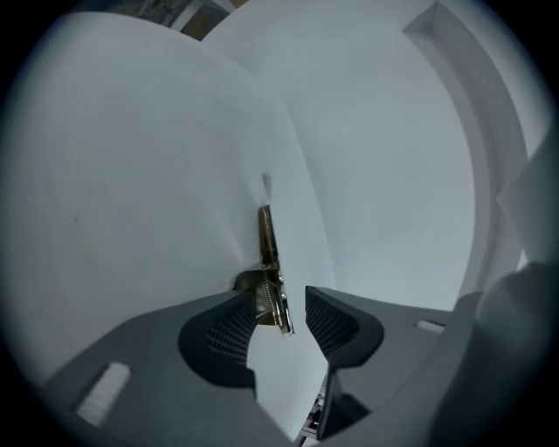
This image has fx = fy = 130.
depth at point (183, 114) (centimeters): 8.7
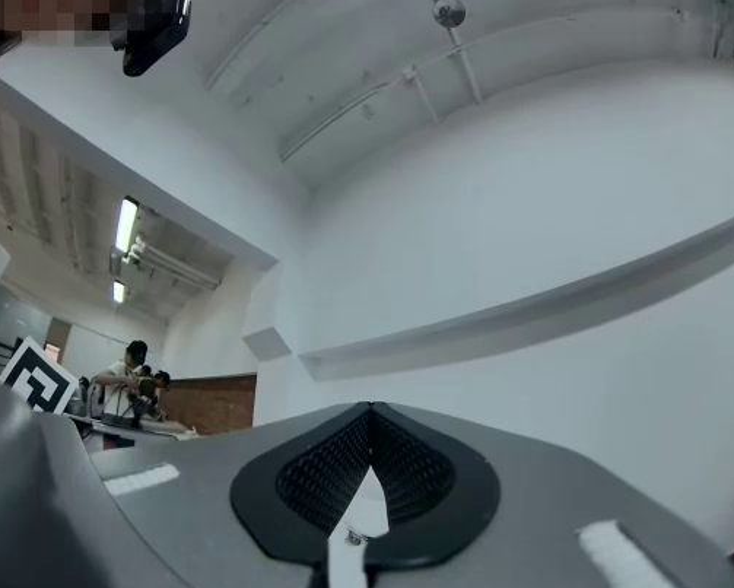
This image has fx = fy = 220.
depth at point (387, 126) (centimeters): 149.7
